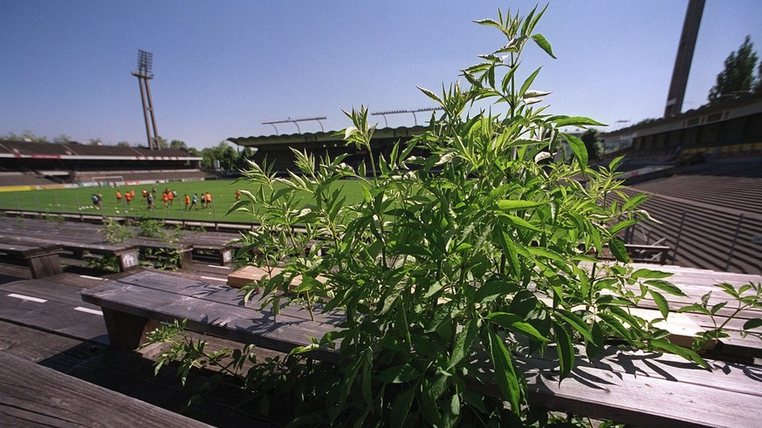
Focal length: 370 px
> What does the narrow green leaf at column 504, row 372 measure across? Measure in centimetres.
The narrow green leaf at column 504, row 372 has a width of 3.1 cm.
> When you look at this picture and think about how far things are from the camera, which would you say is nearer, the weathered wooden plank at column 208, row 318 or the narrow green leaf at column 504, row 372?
Comparing how far the weathered wooden plank at column 208, row 318 and the narrow green leaf at column 504, row 372 are from the camera, the nearer is the narrow green leaf.
